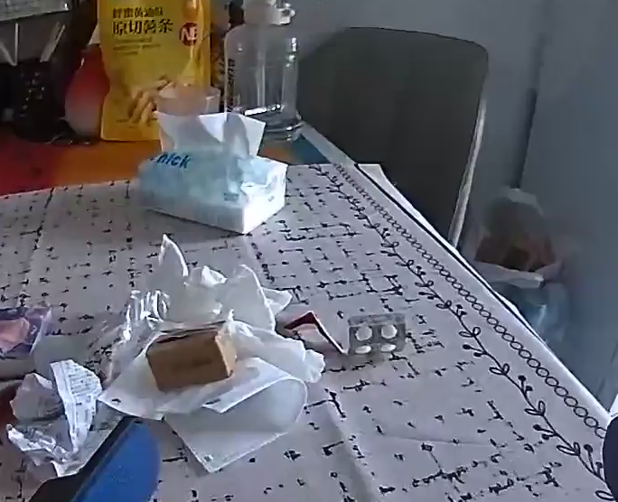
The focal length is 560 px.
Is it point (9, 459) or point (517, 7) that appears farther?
point (517, 7)

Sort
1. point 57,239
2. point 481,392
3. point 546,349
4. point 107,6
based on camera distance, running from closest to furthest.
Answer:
point 481,392
point 546,349
point 57,239
point 107,6

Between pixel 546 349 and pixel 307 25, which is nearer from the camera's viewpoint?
pixel 546 349

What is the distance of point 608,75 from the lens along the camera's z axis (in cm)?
114.0

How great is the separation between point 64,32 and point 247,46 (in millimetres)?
377

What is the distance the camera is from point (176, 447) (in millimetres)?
316

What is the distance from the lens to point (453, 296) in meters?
0.480

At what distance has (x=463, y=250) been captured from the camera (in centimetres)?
136.4

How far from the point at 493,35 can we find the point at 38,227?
117.0 centimetres

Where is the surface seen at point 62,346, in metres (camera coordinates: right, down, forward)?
(-0.177, 0.066, 0.366)

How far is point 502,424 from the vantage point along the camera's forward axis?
340 mm

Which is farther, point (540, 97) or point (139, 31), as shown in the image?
point (540, 97)

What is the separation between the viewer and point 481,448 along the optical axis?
0.321m

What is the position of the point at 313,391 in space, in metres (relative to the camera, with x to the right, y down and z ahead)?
(0.002, 0.094, 0.367)

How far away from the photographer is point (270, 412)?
343mm

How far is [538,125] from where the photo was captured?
4.612ft

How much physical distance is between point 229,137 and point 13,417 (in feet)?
1.179

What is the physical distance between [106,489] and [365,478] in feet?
0.783

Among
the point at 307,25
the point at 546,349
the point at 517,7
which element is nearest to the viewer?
the point at 546,349

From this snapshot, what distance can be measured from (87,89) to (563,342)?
1239mm

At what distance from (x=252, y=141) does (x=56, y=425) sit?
379 millimetres

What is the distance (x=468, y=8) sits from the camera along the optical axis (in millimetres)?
1235

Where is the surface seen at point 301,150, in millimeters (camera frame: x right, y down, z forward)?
(-13, -152, 831)
